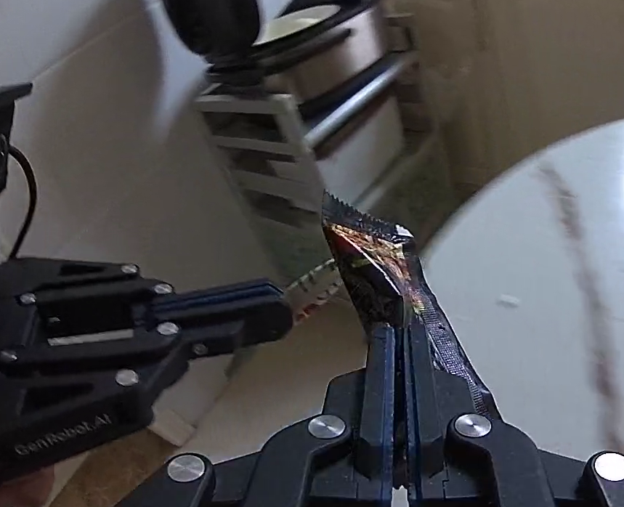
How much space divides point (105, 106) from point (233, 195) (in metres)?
0.375

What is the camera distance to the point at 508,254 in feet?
0.835

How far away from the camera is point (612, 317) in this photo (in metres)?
0.196

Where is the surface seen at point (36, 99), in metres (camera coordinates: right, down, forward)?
(-0.507, -0.258, 0.664)

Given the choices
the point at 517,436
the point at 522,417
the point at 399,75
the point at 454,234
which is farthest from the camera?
the point at 399,75

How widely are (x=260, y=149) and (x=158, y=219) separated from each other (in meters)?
0.277

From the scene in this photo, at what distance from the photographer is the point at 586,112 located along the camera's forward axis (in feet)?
2.660

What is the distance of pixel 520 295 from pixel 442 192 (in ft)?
3.073

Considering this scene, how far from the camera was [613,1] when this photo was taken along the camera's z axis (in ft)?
1.977

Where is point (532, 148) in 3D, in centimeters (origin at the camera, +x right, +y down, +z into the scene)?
(53.0, -25.4, 97.5)

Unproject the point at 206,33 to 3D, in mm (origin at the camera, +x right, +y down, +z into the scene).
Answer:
(-184, -351, 660)

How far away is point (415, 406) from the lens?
0.085m

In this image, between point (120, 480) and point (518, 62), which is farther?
point (120, 480)

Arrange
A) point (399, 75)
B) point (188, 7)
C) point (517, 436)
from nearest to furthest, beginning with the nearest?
1. point (517, 436)
2. point (188, 7)
3. point (399, 75)

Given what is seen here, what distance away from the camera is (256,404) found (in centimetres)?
105.1

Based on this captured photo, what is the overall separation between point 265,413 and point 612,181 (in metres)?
0.933

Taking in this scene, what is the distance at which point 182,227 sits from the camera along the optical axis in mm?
961

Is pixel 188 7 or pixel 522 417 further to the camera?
pixel 188 7

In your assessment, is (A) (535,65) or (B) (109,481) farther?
(B) (109,481)

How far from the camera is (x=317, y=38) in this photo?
2.244 ft

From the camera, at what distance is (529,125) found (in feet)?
3.077

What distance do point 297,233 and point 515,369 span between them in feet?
2.638

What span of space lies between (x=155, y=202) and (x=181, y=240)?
11.0 centimetres
